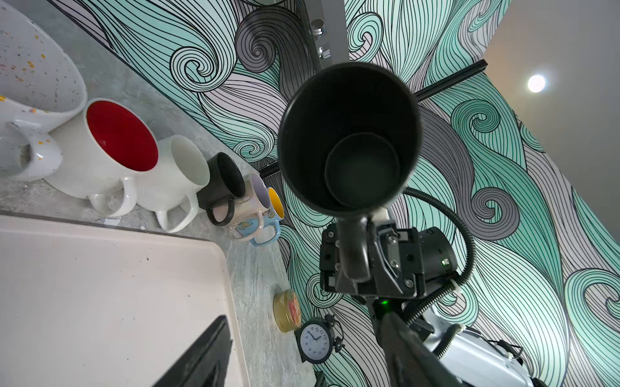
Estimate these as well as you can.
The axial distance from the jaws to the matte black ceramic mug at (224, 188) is 11.3 inches.
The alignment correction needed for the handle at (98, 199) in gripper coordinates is 9.4 inches left and 1.0 inches down.
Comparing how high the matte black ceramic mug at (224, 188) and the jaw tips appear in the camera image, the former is higher.
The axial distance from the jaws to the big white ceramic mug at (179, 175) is 8.8 inches.
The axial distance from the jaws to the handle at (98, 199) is 6.6 inches.
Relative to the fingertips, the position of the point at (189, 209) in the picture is higher.
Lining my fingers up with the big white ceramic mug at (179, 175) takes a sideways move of 6.7 inches left.
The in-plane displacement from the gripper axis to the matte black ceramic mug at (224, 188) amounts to 5.3 inches left and 2.6 inches down.
